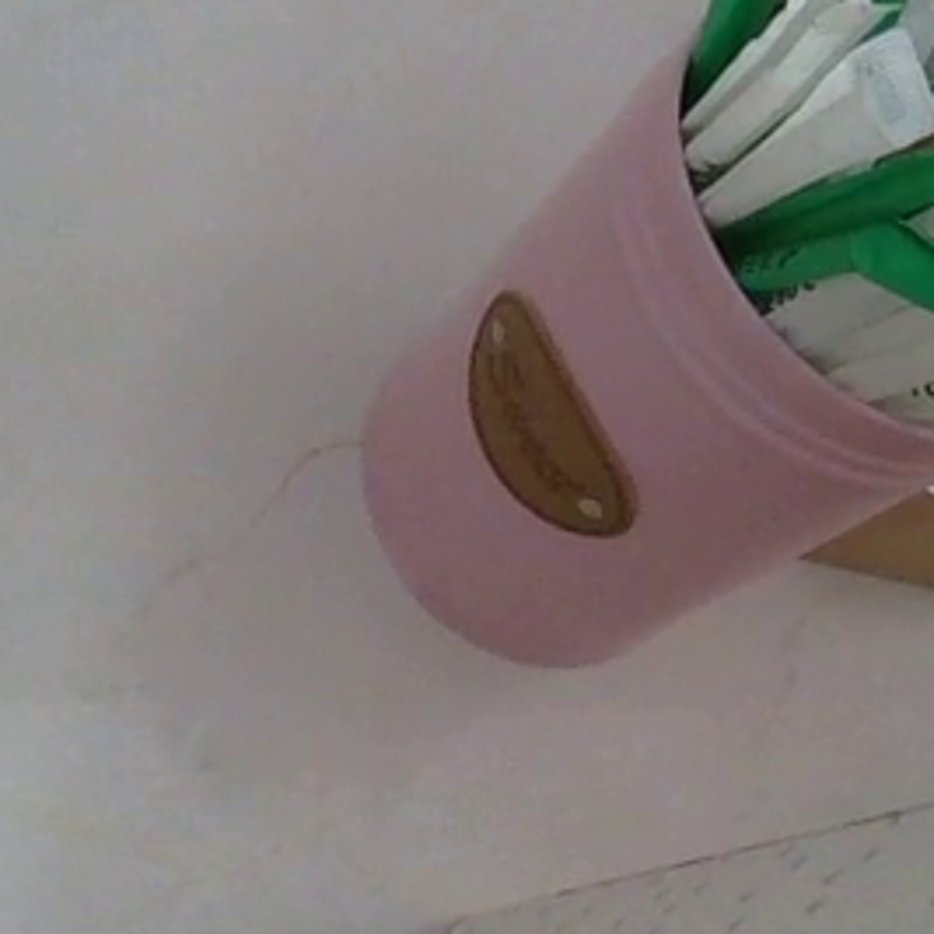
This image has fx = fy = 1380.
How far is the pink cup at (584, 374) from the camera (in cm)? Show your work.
Actual size ≈ 9.1 cm
Edges: (493, 265), (753, 577)
Size in pixels = √((753 - 493)² + (577 - 265)²) = 406 px
Distance from the camera = focal length × actual size / size in pixels = 1380 × 9.1 / 406 = 30.9 cm
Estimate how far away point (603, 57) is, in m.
0.466
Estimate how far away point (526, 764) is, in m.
0.365
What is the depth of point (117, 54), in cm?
38.0
